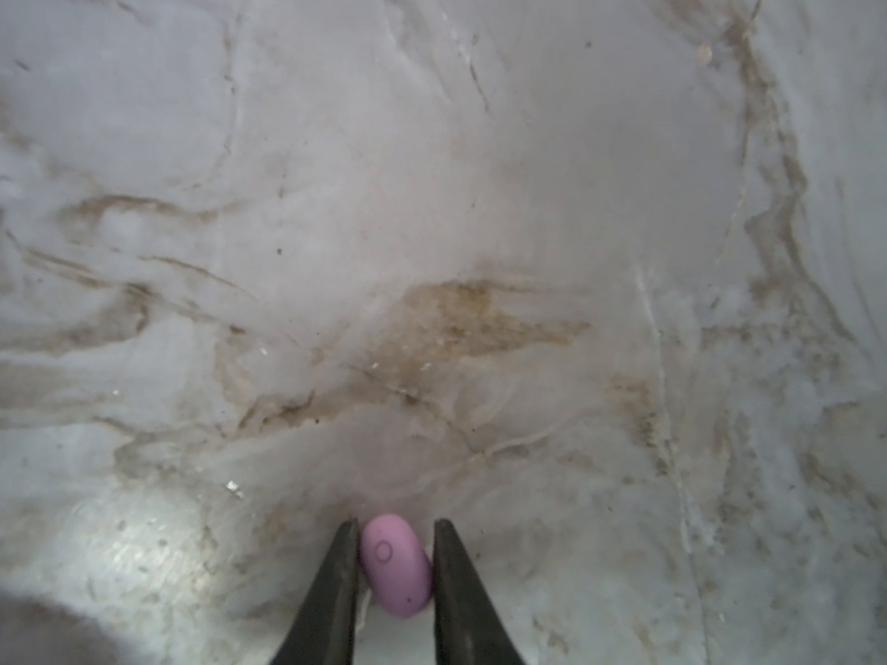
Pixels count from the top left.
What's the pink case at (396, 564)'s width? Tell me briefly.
roughly 0.6 inches
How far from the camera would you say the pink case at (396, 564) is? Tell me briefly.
The camera is 3.4 inches from the pink case at (396, 564).
